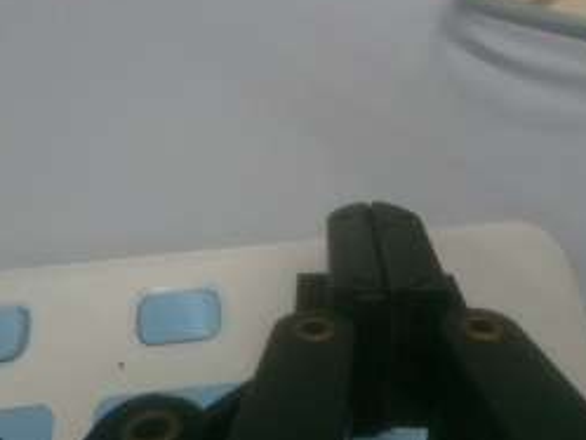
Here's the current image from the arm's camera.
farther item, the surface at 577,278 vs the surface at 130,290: the surface at 577,278
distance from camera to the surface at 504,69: 0.184 meters
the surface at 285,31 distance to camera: 0.194 meters
